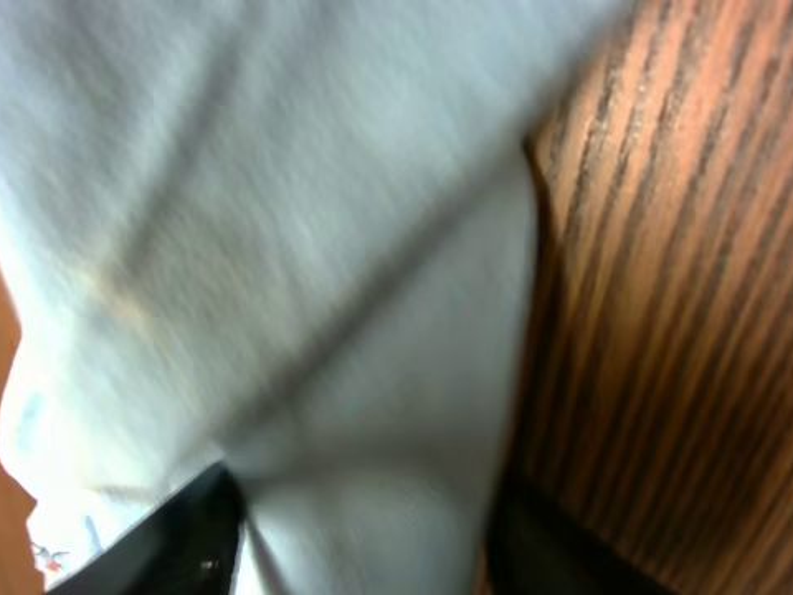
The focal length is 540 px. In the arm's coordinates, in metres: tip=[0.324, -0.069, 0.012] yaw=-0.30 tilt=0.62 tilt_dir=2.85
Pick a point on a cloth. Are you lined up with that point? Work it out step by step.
Cloth: at (242, 167)
Where the gripper would land, going straight down: (375, 476)
Offset right in the picture ≈ -0.033 m
Offset up in the picture ≈ 0.052 m
Picture right, in the arm's axes = (cos(yaw), sin(yaw)) = (cos(-0.30), sin(-0.30)) = (0.955, -0.296)
Picture up, in the arm's axes = (-sin(yaw), cos(yaw)) = (0.296, 0.955)
Move = offset right * picture right + offset up * picture up = -0.033 * (0.955, -0.296) + 0.052 * (0.296, 0.955) = (-0.016, 0.059) m
Goal = tip + move = (0.324, -0.069) + (-0.016, 0.059) = (0.308, -0.010) m
Length of the move = sqrt((-0.016)^2 + 0.059^2) = 0.061 m
Lined up (within 0.02 m)? 0.061 >= 0.02, so no
